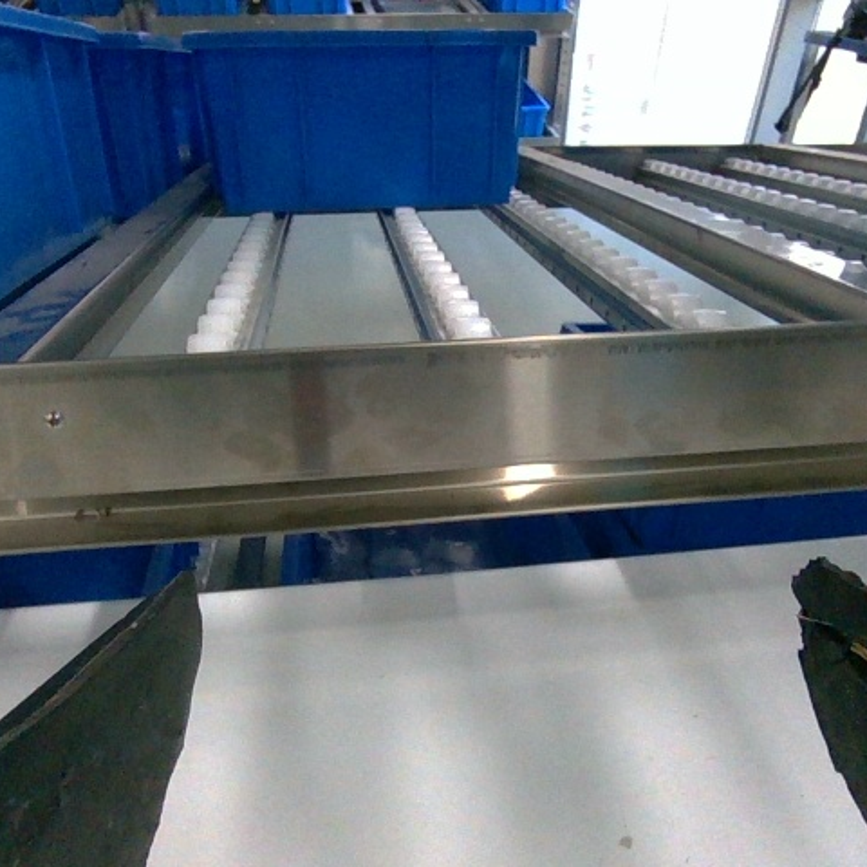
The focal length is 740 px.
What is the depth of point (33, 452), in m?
0.323
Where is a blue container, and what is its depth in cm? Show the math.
Pixel: (302, 139)
Endpoints: (206, 123), (515, 119)
Span in pixels = √((515 − 206)² + (123 − 119)²) = 309 px
Actual span ≈ 31.7 cm
Depth = focal length × actual span ÷ span in pixels = 740 × 31.7 ÷ 309 = 75.9 cm
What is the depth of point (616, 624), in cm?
42.7
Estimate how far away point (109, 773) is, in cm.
7.9
